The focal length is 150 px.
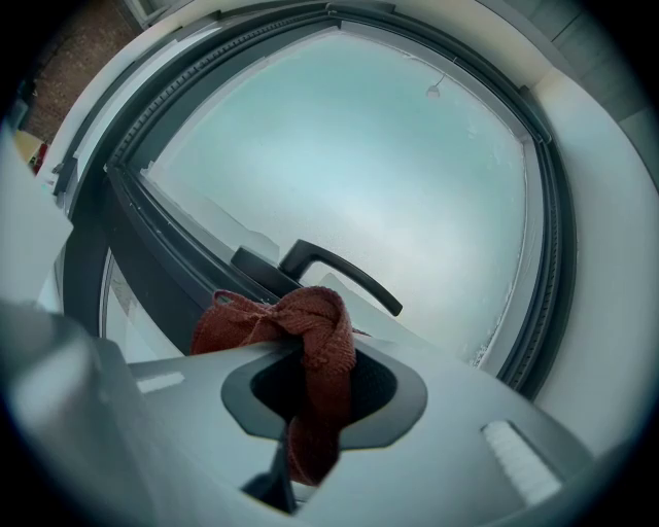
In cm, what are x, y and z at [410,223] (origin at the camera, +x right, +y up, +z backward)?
(11.0, 4.5, -19.4)

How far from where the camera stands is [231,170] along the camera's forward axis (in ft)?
0.618

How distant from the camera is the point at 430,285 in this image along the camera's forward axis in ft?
0.632

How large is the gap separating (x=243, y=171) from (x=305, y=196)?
10.1cm

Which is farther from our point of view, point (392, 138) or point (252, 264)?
point (392, 138)

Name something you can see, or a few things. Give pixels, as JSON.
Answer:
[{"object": "dark red knitted cloth", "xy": [308, 356]}, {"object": "black window handle", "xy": [351, 271]}]

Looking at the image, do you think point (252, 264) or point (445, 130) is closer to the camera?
point (252, 264)

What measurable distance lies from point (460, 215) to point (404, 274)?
14.3 cm

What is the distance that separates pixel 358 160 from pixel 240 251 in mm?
192

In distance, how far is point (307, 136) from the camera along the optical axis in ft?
0.640

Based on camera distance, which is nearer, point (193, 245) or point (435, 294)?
point (193, 245)

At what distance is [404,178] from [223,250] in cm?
25.4

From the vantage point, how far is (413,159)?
0.200m

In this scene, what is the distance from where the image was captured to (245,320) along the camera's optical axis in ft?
0.303

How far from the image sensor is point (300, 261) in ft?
0.495

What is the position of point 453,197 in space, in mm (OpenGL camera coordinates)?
(199, 97, -201)

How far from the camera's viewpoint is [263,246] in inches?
7.09

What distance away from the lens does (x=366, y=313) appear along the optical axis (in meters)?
0.186
